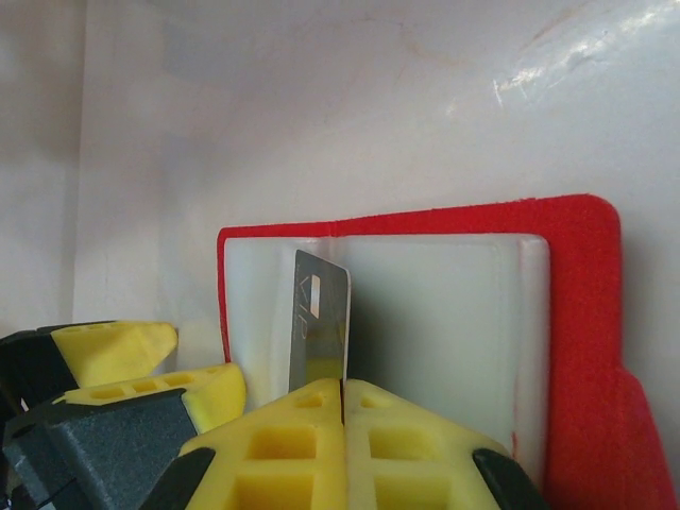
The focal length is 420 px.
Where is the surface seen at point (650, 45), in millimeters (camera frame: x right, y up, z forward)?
(57, 38, 76)

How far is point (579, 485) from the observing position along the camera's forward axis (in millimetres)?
76

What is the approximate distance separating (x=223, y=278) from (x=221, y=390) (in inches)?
2.31

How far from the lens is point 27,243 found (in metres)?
0.576

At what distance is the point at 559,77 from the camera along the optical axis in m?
0.088

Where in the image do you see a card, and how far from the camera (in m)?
[321, 319], 0.130 m

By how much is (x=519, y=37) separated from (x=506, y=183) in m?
0.034

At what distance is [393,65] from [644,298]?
91mm

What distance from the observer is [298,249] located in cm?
14.9

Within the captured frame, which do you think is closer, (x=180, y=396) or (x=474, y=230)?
(x=474, y=230)

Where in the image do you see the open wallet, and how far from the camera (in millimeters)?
[579, 276], 78 millimeters

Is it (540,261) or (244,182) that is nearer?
(540,261)

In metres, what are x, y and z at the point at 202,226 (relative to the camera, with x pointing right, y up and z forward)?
(-0.075, 0.016, 0.232)

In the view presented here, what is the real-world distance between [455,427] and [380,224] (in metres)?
0.064

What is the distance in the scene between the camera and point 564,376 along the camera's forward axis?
0.259 ft

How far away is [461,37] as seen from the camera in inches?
4.21

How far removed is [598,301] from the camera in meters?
0.075

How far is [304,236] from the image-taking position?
0.493 ft

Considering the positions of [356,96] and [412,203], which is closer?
[412,203]
